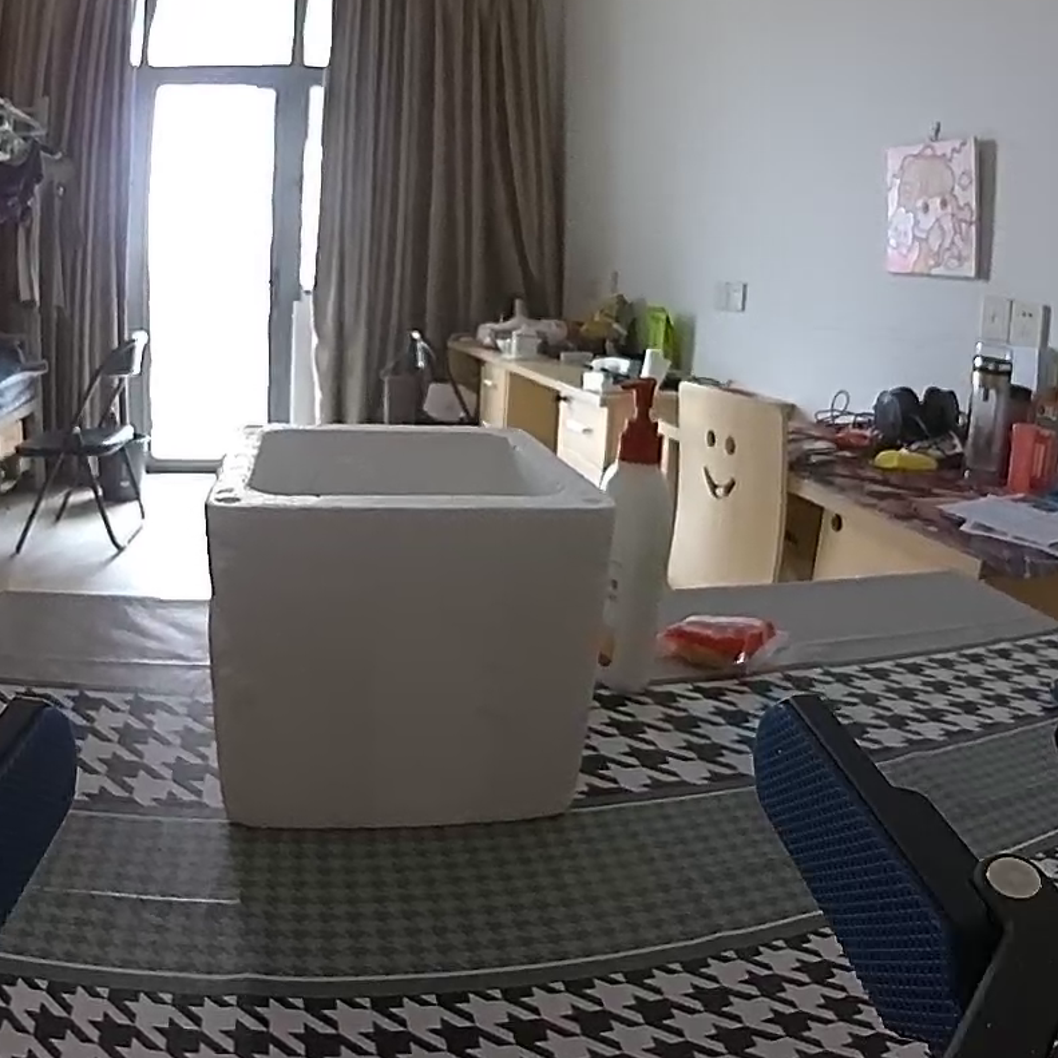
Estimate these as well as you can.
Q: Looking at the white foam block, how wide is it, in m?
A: 0.162
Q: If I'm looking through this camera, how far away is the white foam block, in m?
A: 0.323
